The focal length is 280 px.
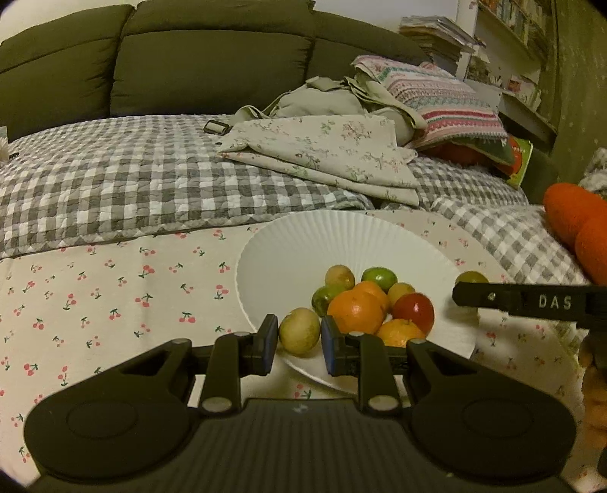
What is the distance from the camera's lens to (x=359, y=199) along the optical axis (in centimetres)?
36.6

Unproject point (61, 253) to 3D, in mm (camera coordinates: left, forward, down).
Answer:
(271, 236, -1)

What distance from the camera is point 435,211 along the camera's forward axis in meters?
0.409

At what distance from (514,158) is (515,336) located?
60.5 cm

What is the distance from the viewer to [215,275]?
261mm

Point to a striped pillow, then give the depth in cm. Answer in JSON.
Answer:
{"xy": [444, 99], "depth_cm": 51.2}

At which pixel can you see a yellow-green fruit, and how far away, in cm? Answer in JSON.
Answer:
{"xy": [299, 330], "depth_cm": 14.6}

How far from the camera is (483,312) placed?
0.255 metres

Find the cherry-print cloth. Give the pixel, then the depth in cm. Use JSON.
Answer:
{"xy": [113, 296], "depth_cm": 21.4}

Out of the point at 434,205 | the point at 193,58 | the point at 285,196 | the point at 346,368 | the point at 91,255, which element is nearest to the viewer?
the point at 346,368

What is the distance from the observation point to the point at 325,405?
0.061 m

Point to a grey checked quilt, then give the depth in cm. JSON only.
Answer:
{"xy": [132, 181], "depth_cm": 28.8}

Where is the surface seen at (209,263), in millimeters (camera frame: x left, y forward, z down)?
(89, 271, 8)

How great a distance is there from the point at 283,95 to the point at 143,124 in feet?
1.205

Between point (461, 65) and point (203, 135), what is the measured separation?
138.8cm

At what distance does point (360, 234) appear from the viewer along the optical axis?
30.0 centimetres

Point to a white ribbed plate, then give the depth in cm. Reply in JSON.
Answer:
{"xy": [299, 243], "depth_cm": 27.7}

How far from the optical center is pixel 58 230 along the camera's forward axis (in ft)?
0.778

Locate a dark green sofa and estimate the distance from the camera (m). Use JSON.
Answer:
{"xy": [190, 57], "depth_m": 0.596}

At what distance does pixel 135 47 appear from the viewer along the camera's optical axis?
54.3 cm

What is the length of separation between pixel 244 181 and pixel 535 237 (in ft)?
1.372

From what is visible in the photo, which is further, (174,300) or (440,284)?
(440,284)

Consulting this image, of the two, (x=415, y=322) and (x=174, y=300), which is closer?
(x=415, y=322)
